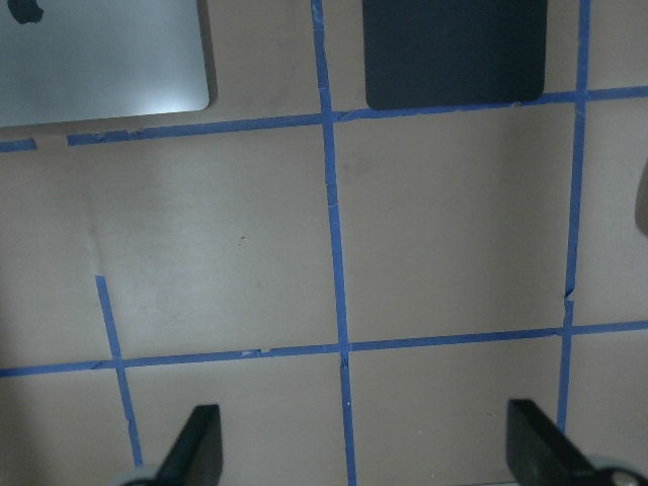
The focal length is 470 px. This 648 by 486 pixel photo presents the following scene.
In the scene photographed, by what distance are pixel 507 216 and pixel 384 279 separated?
0.140 metres

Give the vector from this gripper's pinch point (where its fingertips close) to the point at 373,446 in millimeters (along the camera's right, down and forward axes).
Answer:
(39, 178, 380)

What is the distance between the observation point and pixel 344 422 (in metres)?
0.531

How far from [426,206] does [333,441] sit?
0.290 metres

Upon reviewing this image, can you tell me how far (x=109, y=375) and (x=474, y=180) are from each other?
1.446 feet

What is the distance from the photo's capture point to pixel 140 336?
50.3cm

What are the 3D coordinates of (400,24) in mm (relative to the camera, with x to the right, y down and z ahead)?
(64, -195, 424)

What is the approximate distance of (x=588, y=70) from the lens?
435 mm

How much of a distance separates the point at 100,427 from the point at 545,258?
0.524m

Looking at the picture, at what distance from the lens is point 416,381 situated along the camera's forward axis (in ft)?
1.700

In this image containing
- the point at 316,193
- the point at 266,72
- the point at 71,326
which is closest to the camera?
the point at 266,72

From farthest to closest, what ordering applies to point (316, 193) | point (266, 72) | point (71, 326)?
1. point (71, 326)
2. point (316, 193)
3. point (266, 72)

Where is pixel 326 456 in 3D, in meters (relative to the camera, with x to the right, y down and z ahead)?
(-0.004, 0.251, 0.543)

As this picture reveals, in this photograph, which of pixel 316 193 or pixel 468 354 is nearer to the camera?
pixel 316 193

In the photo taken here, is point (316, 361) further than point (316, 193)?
Yes

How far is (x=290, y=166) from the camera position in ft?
1.500

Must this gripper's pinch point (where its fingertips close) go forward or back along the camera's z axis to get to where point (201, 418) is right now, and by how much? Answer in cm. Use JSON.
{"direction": "back", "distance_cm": 2.6}

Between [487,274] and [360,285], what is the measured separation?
13.2 cm

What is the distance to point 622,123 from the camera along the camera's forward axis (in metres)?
0.447

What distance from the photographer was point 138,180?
0.460m

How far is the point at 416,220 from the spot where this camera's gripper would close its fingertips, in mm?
330

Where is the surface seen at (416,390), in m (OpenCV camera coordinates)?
(0.096, 0.168, 0.521)

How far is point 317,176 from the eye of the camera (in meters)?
0.460

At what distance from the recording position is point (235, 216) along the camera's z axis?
470mm

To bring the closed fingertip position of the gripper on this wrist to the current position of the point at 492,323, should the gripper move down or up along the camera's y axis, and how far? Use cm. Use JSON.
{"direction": "down", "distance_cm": 2.9}

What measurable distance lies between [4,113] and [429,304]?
455 millimetres

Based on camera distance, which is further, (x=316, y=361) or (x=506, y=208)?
(x=316, y=361)
